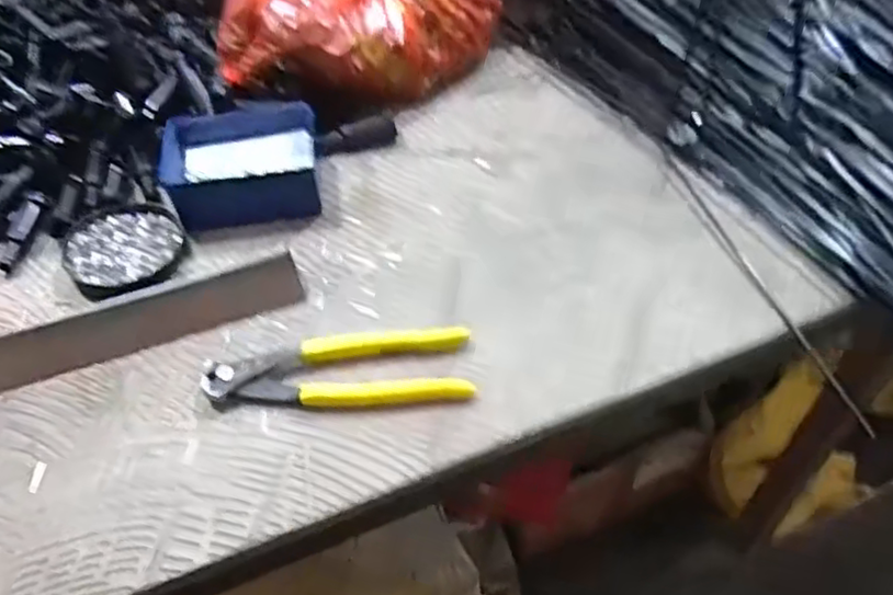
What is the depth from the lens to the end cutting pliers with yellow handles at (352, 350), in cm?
44.8
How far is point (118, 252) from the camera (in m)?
0.519
